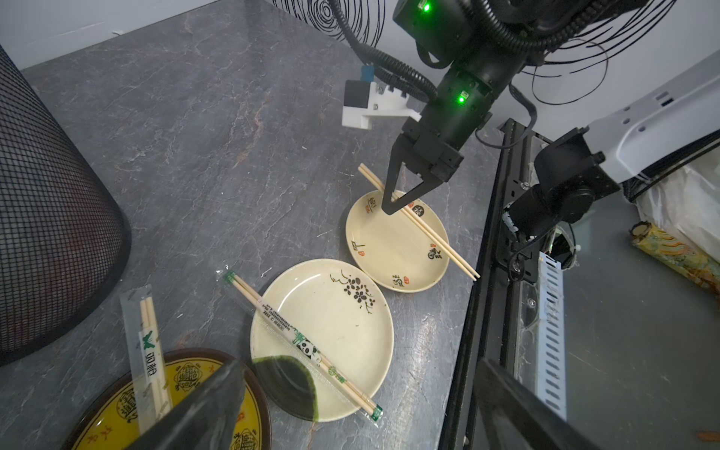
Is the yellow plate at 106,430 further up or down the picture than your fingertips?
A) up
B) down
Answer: B
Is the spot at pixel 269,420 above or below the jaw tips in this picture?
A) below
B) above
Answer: A
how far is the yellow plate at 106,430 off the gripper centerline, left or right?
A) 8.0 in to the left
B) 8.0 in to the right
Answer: A
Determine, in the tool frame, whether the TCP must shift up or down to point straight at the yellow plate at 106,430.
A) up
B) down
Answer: B
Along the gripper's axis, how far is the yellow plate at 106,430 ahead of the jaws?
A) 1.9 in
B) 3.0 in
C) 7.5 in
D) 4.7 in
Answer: A
